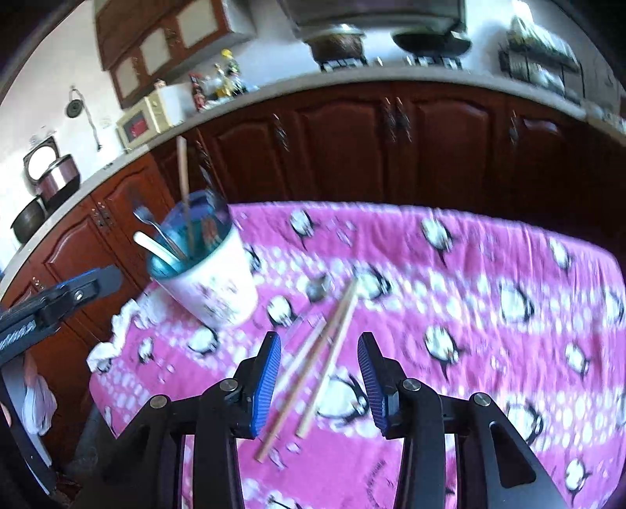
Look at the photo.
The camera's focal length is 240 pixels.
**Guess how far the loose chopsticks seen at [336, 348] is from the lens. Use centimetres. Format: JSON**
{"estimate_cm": 24.6}

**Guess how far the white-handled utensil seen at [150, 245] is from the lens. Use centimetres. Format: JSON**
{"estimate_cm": 24.4}

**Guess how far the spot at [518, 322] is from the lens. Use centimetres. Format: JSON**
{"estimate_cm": 20.3}

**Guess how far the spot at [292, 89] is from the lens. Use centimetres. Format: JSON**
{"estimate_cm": 63.3}

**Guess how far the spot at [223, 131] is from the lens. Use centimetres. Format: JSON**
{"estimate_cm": 81.5}

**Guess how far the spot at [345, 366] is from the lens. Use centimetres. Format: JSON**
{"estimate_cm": 23.0}

